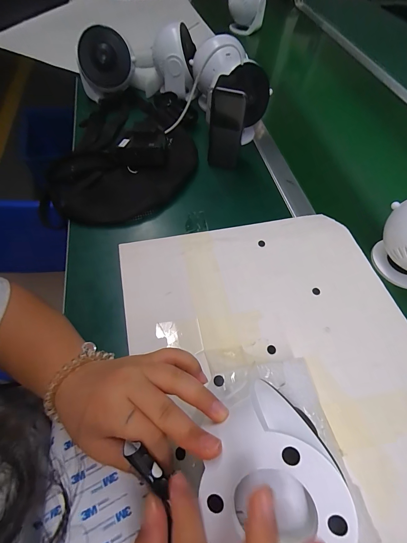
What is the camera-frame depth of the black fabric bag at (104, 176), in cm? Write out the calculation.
Opposite edges: (44, 198), (197, 165)
Physical size across the view ≈ 25.3 cm
Size in pixels = sqrt((197 - 44)^2 + (198 - 165)^2) = 157 px
Focal length ≈ 270 px
Depth = focal length * physical size / size in pixels = 270 * 25.3 / 157 = 43.5 cm
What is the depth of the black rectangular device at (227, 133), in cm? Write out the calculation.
Opposite edges: (229, 89), (219, 168)
Physical size across the view ≈ 13.0 cm
Size in pixels = sqrt((229 - 219)^2 + (168 - 89)^2) = 80 px
Depth = focal length * physical size / size in pixels = 270 * 13.0 / 80 = 43.9 cm
